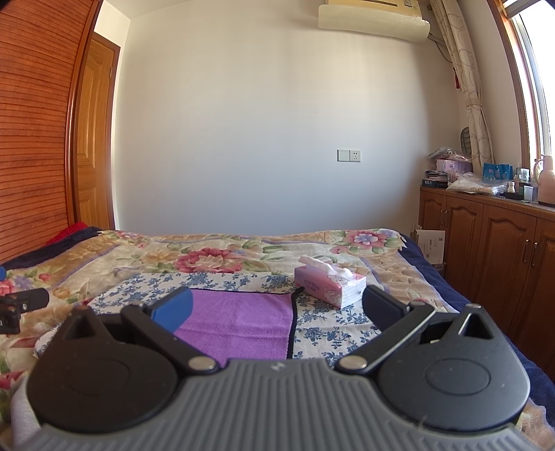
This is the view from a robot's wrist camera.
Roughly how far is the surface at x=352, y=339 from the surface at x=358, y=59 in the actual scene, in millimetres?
1981

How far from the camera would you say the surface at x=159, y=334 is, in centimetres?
6.7

